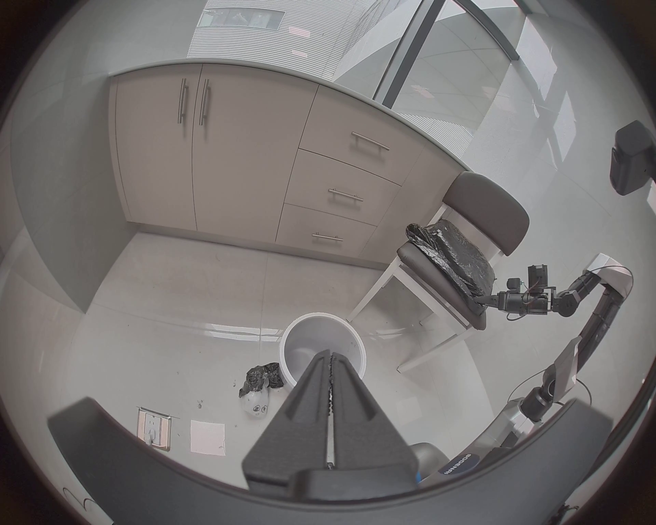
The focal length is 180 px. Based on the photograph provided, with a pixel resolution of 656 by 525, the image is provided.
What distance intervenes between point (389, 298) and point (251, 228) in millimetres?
836

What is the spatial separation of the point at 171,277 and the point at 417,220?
1.19 meters

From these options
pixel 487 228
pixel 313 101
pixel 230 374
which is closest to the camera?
pixel 313 101

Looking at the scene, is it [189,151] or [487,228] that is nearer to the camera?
[189,151]

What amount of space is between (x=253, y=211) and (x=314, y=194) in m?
0.26

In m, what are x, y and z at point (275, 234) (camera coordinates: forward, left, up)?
(0.785, 0.240, 0.132)

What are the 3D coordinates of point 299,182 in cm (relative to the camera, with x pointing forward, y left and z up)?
(62.6, 10.5, 30.2)

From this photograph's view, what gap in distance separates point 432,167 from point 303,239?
65.9 centimetres

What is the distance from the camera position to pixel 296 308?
0.76m

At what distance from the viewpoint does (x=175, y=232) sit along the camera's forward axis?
725 millimetres

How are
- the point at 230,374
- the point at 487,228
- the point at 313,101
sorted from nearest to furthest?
the point at 313,101, the point at 230,374, the point at 487,228

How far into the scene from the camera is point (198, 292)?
2.053 feet

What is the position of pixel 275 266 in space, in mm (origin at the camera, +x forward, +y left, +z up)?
(875, 262, -14)

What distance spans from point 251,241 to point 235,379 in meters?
0.62

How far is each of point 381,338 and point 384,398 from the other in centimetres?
27.9

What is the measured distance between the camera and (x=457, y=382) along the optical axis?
0.73 m

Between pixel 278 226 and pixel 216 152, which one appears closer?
pixel 216 152

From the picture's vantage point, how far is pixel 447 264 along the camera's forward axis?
50.3 centimetres

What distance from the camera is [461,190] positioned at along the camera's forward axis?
1.982 ft

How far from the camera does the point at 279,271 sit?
0.86m

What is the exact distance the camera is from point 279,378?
0.48 meters

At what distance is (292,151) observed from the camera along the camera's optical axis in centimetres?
53.7
